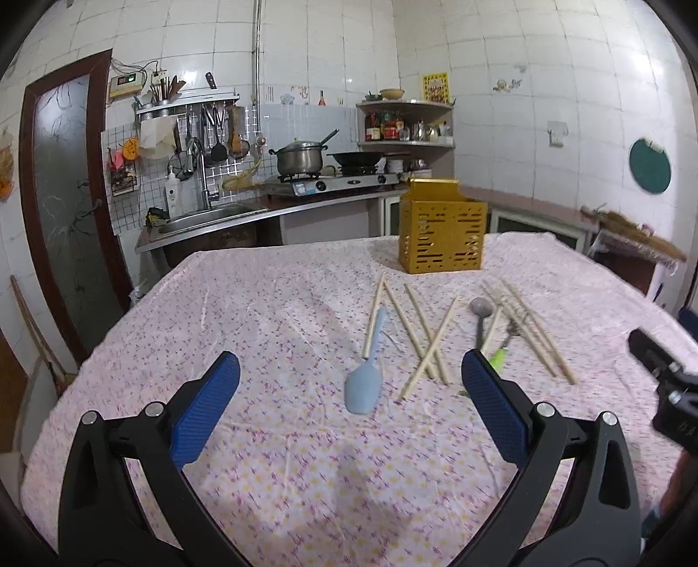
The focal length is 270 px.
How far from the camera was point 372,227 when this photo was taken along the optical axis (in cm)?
150.7

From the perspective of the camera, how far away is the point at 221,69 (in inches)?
42.60

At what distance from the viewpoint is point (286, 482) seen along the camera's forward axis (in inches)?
5.98

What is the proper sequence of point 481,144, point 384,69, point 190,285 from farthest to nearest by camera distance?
point 384,69, point 481,144, point 190,285

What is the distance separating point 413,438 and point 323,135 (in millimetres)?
1883

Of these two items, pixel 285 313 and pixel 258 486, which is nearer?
pixel 258 486

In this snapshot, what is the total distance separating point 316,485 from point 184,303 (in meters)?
0.356

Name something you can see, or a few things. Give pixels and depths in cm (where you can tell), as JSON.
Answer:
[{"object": "pot", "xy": [299, 158], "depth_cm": 123.8}, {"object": "green handle", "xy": [497, 360]}, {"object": "sink", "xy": [210, 215]}, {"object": "pink floral cloth", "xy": [262, 306], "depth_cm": 38.0}, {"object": "light blue spatula", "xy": [364, 386], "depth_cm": 24.3}, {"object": "metal spoon", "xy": [480, 311], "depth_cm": 33.9}]

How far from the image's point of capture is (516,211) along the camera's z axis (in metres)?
1.110

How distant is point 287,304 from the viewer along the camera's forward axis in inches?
15.07

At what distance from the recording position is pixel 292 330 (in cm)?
32.9

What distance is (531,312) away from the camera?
1.087ft

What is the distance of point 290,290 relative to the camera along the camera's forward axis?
41.9 cm

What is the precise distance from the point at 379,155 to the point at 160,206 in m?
1.309

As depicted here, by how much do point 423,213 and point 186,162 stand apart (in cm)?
106.5

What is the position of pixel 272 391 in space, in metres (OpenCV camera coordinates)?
(-0.074, 0.110, 0.239)

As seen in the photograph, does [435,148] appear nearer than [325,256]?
No

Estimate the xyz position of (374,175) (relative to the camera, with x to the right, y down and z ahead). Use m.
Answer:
(0.145, -0.581, 1.440)
